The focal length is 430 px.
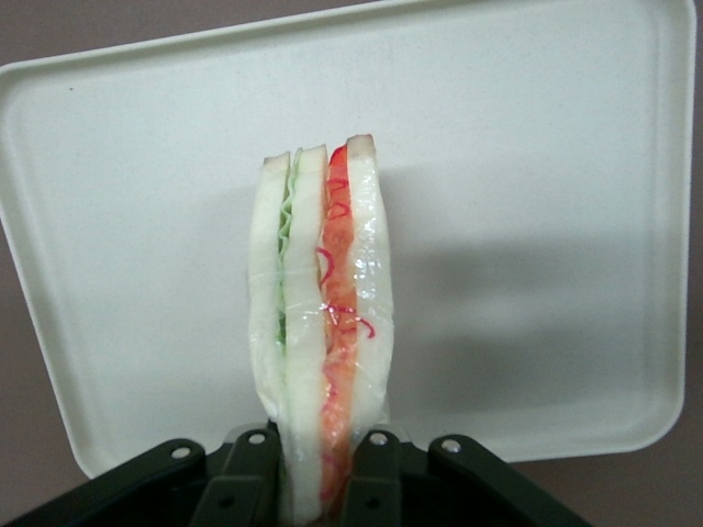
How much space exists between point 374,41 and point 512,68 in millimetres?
74

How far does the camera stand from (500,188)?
0.769 ft

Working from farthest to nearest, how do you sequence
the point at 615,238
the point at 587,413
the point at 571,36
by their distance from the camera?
the point at 587,413 > the point at 615,238 > the point at 571,36

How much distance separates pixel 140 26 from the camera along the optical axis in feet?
0.749

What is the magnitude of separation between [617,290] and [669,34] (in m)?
0.134

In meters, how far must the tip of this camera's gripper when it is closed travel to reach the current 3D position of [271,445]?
0.047

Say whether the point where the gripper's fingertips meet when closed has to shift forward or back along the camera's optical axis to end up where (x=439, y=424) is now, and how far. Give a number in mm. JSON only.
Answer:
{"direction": "forward", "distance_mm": 103}

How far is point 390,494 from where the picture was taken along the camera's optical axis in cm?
8.8

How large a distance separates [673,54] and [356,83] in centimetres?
16.2

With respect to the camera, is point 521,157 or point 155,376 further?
point 155,376

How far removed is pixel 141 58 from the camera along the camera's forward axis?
0.229 metres

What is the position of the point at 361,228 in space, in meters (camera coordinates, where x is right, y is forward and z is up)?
(0.002, 0.142, 0.013)

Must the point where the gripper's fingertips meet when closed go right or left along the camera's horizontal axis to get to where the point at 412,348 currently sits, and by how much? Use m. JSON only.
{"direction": "right", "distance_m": 0.047}

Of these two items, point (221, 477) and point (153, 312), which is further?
point (153, 312)

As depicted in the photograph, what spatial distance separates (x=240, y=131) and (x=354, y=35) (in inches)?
3.12

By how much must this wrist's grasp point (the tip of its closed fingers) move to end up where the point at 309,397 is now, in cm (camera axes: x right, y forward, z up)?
(-0.1, -4.3, 1.6)

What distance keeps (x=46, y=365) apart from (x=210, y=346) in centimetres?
10.3

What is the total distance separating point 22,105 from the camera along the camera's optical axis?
0.780 feet

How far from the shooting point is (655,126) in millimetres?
224

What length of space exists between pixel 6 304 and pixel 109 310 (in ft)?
0.228

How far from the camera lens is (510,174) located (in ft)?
0.763

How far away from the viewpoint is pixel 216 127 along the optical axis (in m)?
0.235

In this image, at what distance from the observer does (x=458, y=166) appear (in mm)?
233

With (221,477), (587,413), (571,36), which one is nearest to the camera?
(221,477)

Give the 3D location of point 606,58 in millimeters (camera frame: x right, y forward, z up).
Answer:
(130, 218, 109)

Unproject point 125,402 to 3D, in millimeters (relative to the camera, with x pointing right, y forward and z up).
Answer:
(-149, 275, -87)

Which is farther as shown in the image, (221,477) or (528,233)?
(528,233)
